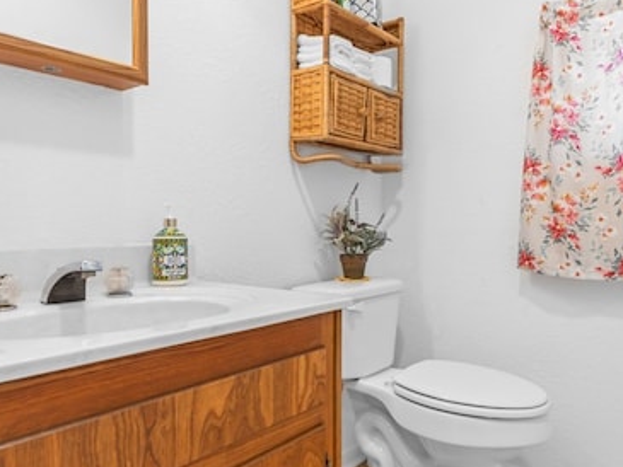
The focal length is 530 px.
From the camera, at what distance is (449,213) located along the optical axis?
6.69 ft

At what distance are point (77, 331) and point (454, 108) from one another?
1.56 m

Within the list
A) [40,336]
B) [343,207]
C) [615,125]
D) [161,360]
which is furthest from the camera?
[343,207]

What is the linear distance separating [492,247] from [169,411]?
1471mm

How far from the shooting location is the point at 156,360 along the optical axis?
77cm

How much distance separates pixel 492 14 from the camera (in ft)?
6.29

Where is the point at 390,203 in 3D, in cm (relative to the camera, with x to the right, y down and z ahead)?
(34, -13, 221)

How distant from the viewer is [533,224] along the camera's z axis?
1.76m

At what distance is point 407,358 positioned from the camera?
2.19 metres

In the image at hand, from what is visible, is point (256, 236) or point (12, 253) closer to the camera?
point (12, 253)

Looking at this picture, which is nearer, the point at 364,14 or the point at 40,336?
the point at 40,336

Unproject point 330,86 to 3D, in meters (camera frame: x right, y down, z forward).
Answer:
(0.06, -0.47, 1.67)

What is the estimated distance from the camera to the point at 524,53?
184 centimetres

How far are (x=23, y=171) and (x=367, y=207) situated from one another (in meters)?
1.32

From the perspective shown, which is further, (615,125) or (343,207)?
(343,207)

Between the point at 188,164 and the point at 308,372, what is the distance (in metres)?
0.71

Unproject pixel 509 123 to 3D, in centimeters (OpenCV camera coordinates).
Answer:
(73, -41, 188)

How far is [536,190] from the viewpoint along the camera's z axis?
1.76 meters

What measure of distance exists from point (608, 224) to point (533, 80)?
21.8 inches

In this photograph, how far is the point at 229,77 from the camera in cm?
156

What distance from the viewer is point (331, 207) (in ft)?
6.45

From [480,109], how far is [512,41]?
0.27m

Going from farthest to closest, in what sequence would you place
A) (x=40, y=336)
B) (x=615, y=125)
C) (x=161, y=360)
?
(x=615, y=125) > (x=40, y=336) > (x=161, y=360)
